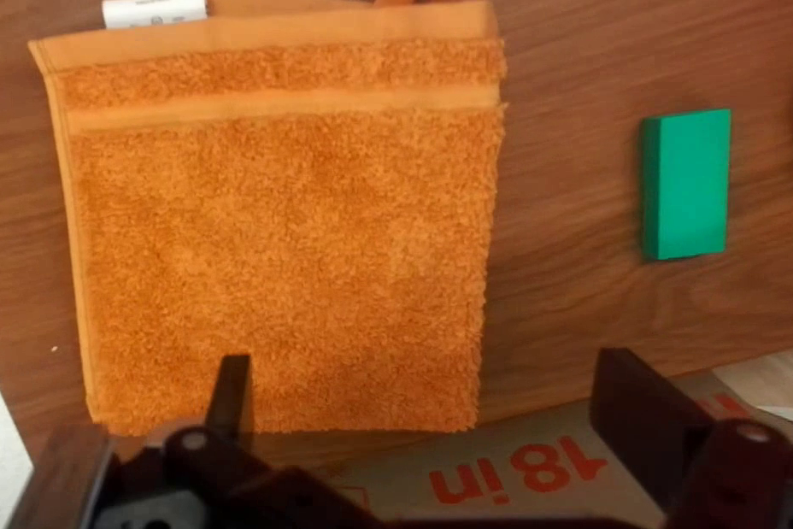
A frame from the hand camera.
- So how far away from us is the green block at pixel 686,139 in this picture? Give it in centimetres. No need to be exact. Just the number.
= 26
